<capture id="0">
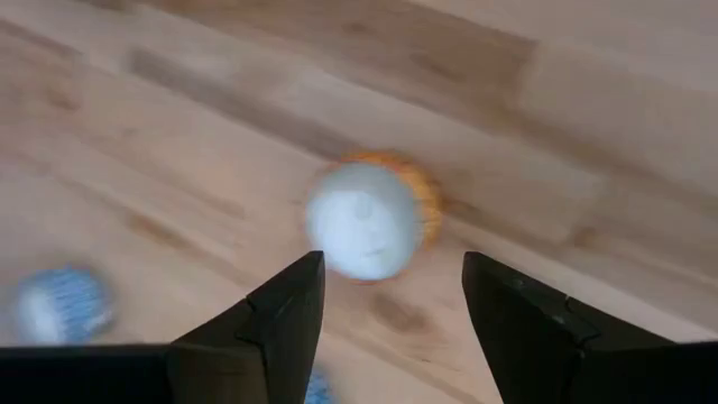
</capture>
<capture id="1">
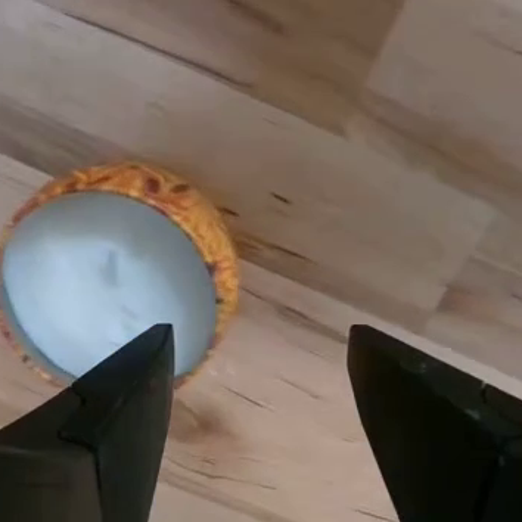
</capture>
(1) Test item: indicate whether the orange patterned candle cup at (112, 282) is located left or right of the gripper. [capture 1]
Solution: left
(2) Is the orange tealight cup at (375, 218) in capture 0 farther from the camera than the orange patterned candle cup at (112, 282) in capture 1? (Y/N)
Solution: Y.
